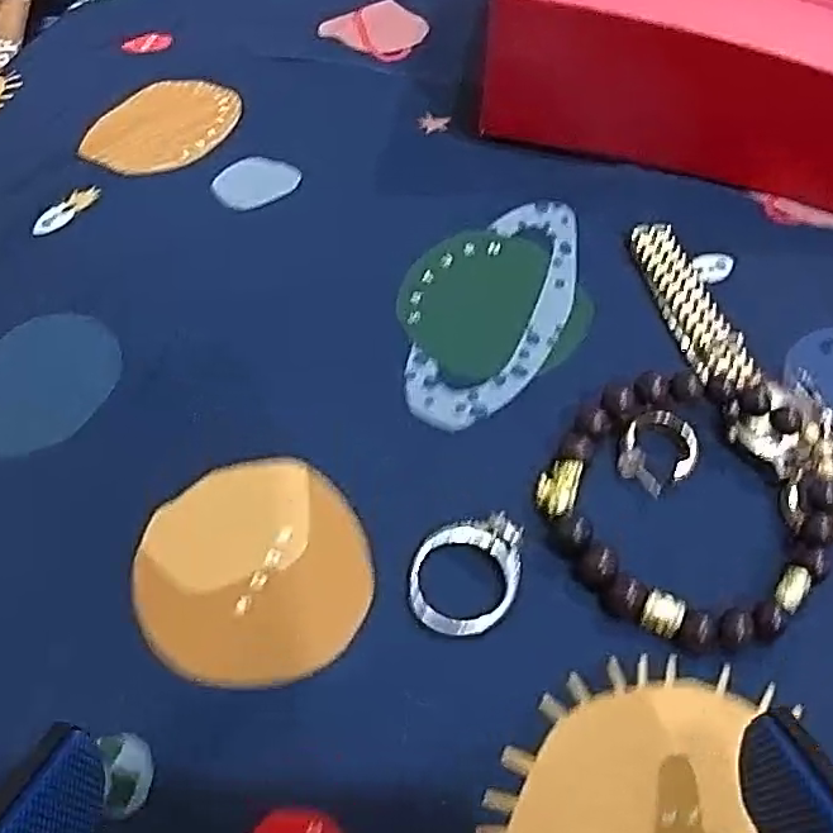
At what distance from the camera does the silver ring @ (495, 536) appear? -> 153 millimeters
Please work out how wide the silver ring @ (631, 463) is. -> 17 millimeters
